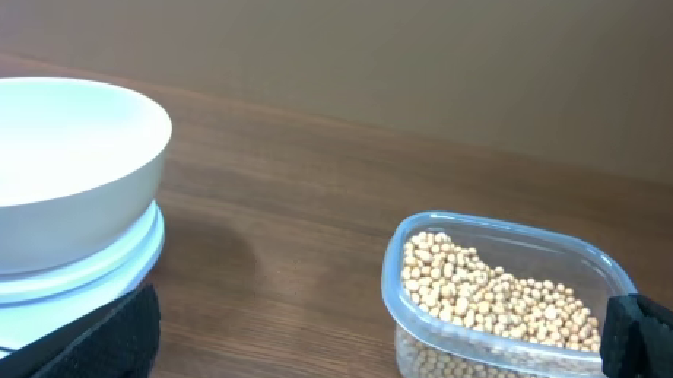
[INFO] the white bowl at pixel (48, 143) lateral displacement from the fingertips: 261 millimetres left.
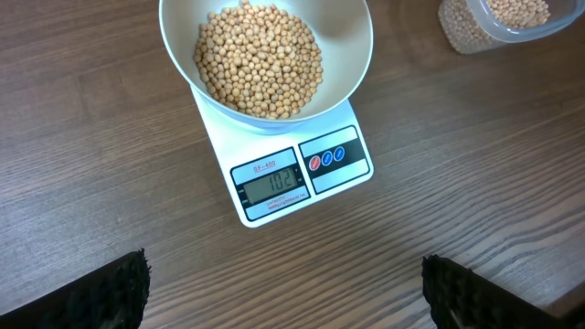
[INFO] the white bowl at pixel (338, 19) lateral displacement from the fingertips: 42 millimetres right.
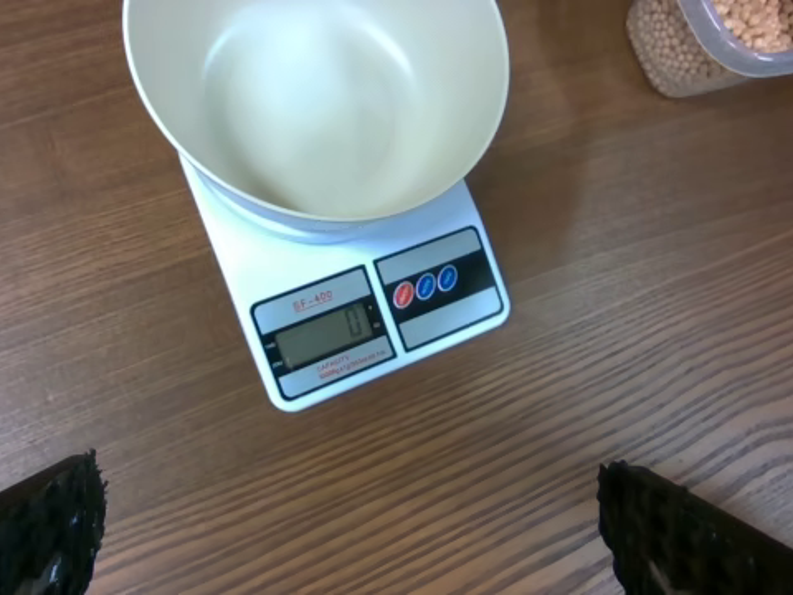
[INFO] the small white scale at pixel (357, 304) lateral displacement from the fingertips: 4 millimetres left.
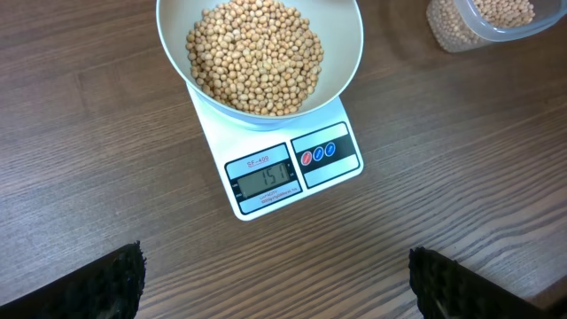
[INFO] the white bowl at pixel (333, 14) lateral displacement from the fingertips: 47 millimetres right.
